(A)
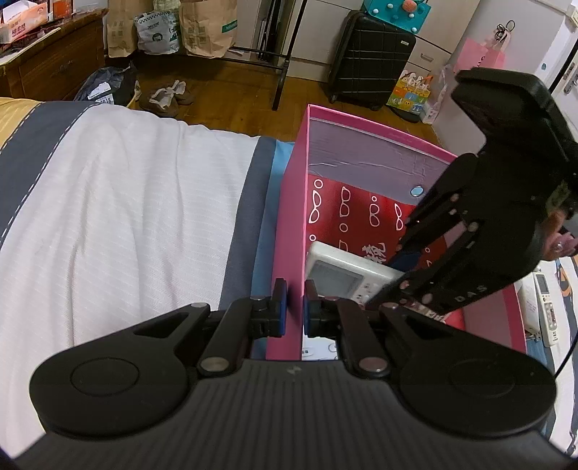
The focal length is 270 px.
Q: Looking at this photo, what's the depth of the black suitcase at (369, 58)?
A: 1.14 m
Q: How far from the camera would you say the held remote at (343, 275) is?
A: 0.20 m
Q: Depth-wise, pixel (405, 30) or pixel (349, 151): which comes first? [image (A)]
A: pixel (349, 151)
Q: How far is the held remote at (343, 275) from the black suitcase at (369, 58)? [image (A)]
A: 1.33 m
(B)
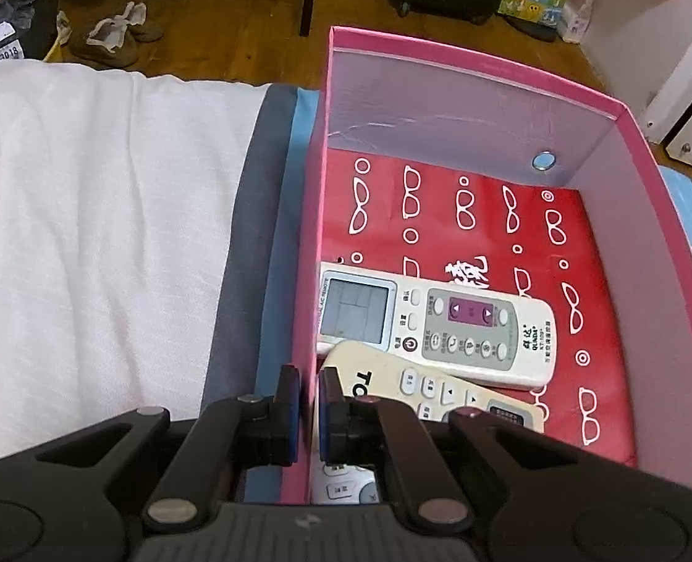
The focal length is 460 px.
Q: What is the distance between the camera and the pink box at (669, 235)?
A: 0.23 m
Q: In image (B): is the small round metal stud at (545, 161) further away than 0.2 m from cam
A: yes
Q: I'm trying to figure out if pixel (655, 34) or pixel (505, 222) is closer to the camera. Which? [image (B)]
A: pixel (505, 222)
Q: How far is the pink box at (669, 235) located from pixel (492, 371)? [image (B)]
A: 0.14 m
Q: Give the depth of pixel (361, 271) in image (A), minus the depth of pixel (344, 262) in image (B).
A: -0.08 m
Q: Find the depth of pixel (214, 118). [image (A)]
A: 1.05 m
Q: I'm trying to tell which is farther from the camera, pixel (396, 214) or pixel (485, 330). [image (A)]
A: pixel (396, 214)
